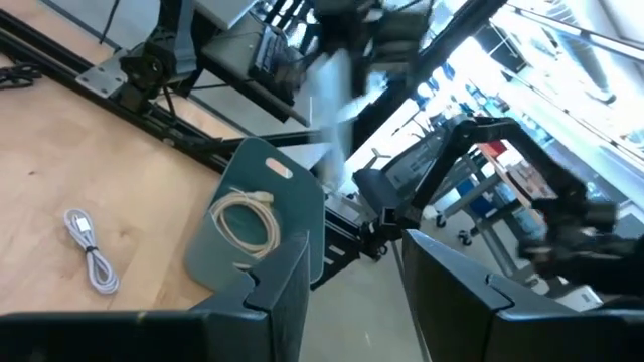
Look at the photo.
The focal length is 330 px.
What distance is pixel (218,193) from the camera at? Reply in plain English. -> That's 0.59 meters.
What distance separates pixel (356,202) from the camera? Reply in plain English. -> Looks like 2.59 meters.
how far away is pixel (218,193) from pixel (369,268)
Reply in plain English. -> The distance is about 2.08 meters.
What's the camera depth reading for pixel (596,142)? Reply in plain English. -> 4.38 meters.
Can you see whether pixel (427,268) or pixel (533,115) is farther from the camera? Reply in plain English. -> Pixel (533,115) is deeper.
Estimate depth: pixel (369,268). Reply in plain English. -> That's 2.49 meters.
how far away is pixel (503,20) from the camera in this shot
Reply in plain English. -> It's about 4.41 meters away.
